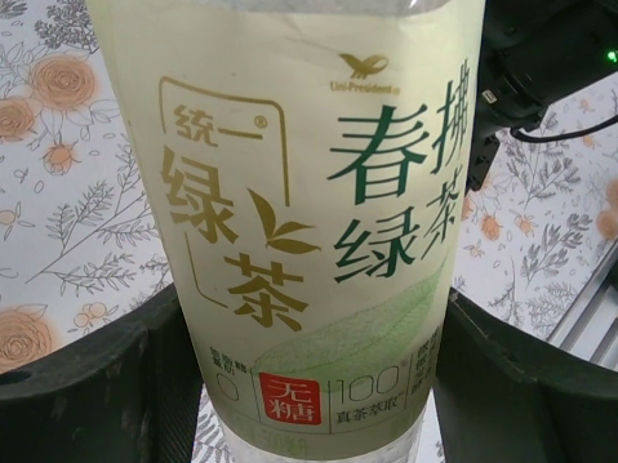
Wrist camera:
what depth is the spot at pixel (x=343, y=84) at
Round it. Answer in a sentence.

The estimated depth of the spot at pixel (x=343, y=84) from the camera is 6 centimetres.

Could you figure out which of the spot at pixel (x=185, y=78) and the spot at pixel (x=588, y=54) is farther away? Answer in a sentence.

Comparing the spot at pixel (x=185, y=78) with the spot at pixel (x=588, y=54), the object at greater depth is the spot at pixel (x=588, y=54).

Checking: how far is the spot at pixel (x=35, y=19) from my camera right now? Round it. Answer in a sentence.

The distance from the camera to the spot at pixel (x=35, y=19) is 34 centimetres.

